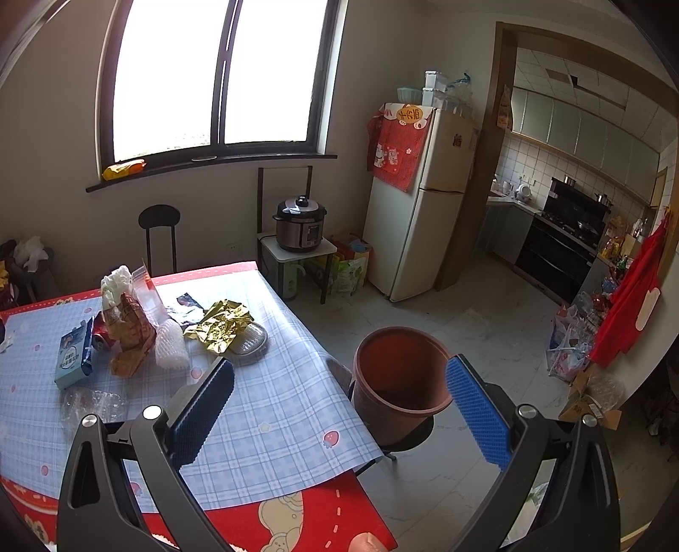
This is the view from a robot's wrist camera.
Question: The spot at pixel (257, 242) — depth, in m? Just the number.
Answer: 1.68

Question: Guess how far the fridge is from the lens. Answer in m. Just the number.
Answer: 1.52

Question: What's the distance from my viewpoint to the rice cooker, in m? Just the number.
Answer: 1.34

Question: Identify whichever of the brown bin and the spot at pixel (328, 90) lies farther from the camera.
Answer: spot at pixel (328, 90)

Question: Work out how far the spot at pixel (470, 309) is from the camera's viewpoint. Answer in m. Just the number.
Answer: 1.96

